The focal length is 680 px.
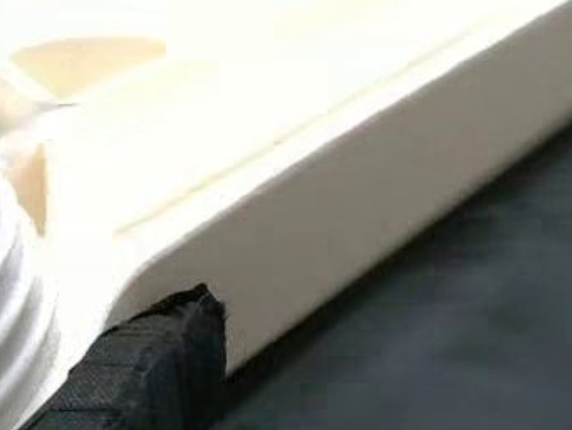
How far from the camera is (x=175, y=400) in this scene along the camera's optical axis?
0.084 meters

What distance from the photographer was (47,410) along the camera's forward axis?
0.242 ft

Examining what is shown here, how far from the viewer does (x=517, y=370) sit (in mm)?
128

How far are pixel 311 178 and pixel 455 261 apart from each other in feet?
0.191

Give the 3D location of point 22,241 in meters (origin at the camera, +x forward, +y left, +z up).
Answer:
(0.082, 0.029, -0.003)

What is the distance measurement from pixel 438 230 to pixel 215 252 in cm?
7.4

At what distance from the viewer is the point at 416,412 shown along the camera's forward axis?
0.125m

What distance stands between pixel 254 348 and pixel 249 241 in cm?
2.8

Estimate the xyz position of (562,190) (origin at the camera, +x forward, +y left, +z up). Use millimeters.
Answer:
(168, -71, 6)

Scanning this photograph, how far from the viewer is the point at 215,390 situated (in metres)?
0.098

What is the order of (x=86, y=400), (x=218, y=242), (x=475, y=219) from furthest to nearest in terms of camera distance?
(x=475, y=219)
(x=218, y=242)
(x=86, y=400)

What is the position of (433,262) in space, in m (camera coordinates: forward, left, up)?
(0.153, -0.034, -0.011)

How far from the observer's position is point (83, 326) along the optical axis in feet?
0.297

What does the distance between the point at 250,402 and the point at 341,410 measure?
0.018 m

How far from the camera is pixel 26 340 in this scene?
0.080 metres

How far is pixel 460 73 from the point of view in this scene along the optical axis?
0.403 ft

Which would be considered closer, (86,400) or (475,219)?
(86,400)

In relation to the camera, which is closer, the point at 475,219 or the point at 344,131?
the point at 344,131

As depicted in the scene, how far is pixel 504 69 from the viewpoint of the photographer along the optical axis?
0.430 feet

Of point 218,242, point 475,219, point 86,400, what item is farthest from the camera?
point 475,219
